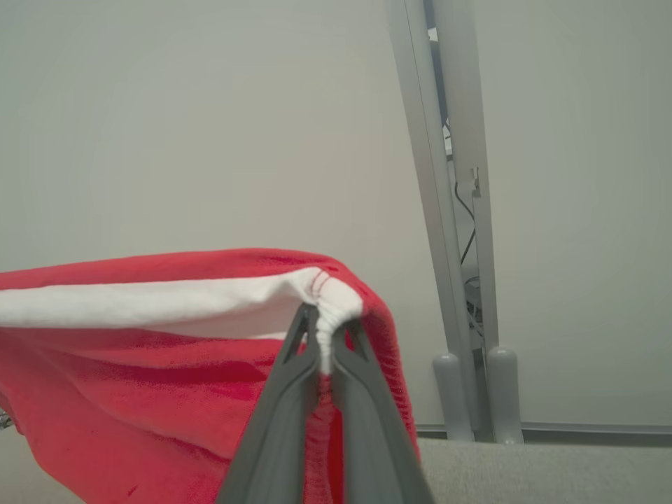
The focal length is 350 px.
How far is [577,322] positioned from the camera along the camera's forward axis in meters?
0.40

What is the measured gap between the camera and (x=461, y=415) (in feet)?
1.71

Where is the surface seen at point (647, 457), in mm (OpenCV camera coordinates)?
(194, 127, 204)

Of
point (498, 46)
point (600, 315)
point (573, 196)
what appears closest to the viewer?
point (498, 46)

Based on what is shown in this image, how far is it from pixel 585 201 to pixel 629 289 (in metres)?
0.11

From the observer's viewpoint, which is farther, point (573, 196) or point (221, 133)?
point (221, 133)

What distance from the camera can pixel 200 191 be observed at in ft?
1.40

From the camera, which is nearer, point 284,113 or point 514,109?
point 514,109

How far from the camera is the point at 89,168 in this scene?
45.5 cm

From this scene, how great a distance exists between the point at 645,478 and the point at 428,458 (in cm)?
12.6

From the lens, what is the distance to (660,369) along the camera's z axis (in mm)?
391

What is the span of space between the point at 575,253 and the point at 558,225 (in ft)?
0.12

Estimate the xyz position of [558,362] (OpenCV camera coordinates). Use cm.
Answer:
(28.2, 14.1, 43.3)

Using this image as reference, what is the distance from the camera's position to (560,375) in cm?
44.2

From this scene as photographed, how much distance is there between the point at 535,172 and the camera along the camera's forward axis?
0.35 metres

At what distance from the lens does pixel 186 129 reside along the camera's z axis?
0.40 metres

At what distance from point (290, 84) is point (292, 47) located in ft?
0.10
